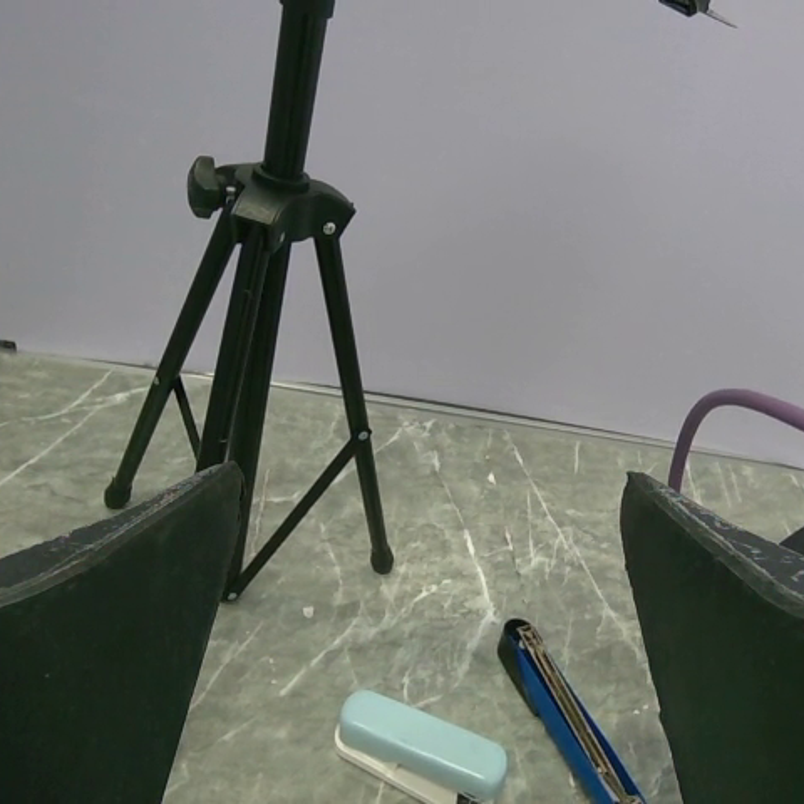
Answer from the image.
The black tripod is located nineteen centimetres from the end effector's fingertips.
